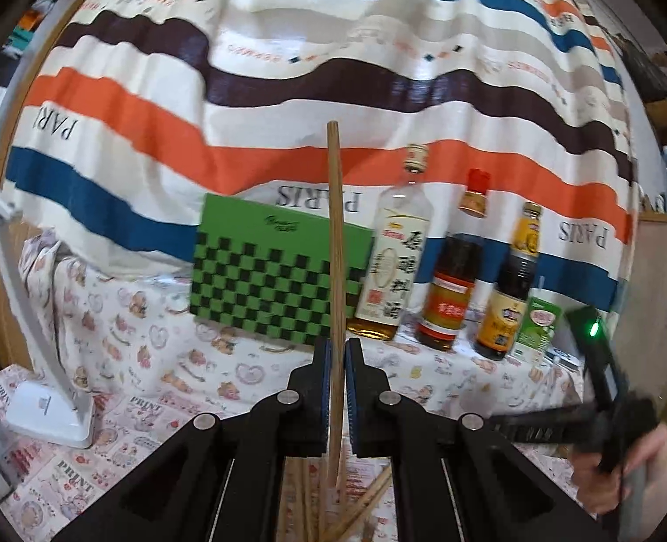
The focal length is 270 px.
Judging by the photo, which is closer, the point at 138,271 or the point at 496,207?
the point at 138,271

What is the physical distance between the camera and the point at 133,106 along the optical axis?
0.749 ft

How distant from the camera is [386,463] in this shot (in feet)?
0.91

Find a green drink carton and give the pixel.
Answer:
(540,329)

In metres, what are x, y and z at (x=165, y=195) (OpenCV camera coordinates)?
(-0.211, -0.096, 0.283)

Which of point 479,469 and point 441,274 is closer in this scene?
point 479,469

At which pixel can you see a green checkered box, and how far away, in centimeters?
(274, 276), 25.7 centimeters

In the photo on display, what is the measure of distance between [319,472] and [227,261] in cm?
25.6

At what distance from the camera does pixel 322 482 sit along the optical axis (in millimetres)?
231

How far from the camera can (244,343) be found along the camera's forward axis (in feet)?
0.95

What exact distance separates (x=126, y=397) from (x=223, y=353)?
17.8 centimetres

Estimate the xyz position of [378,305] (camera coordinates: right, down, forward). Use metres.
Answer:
(0.054, 0.042, 0.324)

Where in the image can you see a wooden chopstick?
(336, 246)

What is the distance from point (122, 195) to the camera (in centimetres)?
26.1

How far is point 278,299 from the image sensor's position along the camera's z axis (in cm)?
26.2

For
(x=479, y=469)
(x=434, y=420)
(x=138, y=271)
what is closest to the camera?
(x=479, y=469)

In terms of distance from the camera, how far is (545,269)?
36.6 cm

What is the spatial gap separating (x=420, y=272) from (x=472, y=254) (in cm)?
7.6

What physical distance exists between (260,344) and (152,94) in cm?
33.8

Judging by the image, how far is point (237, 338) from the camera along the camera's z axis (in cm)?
28.9
